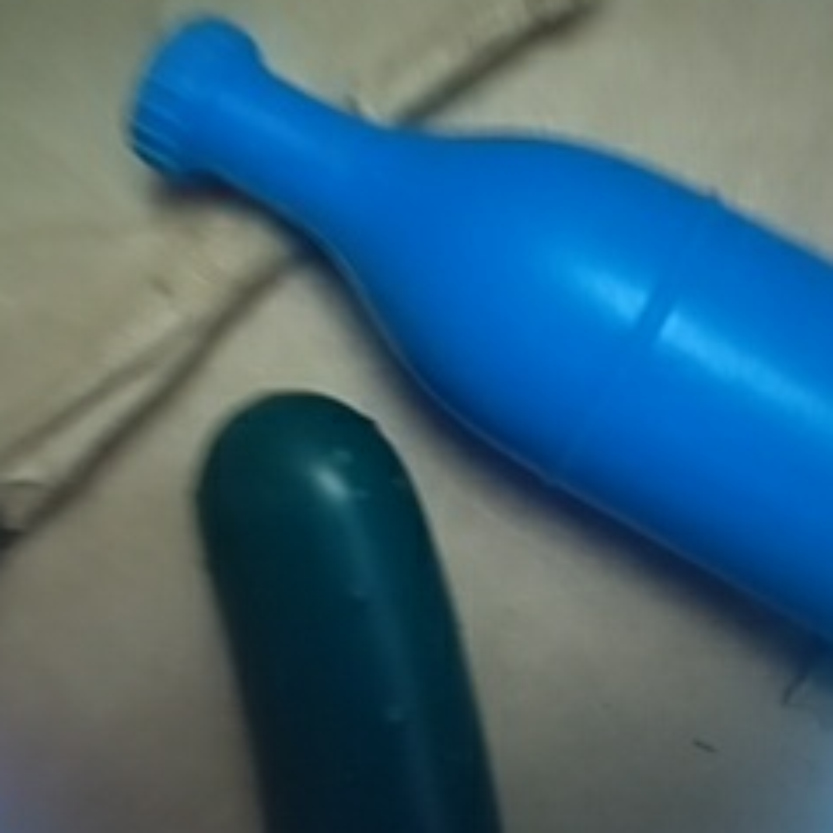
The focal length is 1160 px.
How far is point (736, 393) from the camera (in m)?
0.105
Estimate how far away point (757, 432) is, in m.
0.105
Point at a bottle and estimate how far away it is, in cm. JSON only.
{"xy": [670, 358], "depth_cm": 10.6}
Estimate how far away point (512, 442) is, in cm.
11.5
